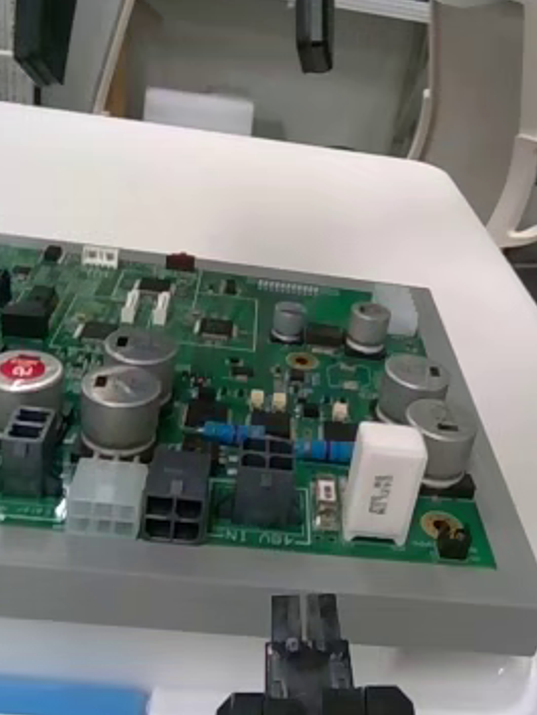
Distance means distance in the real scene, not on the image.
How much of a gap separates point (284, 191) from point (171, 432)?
0.74 meters

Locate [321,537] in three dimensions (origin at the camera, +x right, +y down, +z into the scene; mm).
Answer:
(12, 39, 172)

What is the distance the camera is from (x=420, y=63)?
2959mm

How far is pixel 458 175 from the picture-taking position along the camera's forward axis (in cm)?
186.5

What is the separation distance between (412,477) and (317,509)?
2.5 centimetres

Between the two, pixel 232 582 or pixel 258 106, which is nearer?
pixel 232 582

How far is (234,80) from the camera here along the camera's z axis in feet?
9.69

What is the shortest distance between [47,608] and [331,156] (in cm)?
97.7

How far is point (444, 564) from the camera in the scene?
17.0 cm

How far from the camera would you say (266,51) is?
114.58 inches

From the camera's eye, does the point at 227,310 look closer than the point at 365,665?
No

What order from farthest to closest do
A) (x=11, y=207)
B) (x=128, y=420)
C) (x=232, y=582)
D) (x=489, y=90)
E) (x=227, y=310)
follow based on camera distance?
(x=489, y=90) → (x=11, y=207) → (x=227, y=310) → (x=128, y=420) → (x=232, y=582)

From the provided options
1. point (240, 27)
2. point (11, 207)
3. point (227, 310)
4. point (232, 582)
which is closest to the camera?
point (232, 582)

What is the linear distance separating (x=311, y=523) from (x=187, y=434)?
0.126 feet

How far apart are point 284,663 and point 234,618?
1.99 inches

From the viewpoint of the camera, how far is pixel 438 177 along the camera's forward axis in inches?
42.02

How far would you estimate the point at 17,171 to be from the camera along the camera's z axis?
84.7cm

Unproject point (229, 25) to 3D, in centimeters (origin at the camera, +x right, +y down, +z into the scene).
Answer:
(-13.5, -119.3, 286.4)

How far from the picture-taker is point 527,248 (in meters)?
1.72

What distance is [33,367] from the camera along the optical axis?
18.8cm

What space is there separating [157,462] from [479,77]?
177.6 cm

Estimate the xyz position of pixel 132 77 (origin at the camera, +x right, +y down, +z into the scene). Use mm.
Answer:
(-474, -986, 2844)

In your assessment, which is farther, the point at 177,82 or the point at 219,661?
the point at 177,82
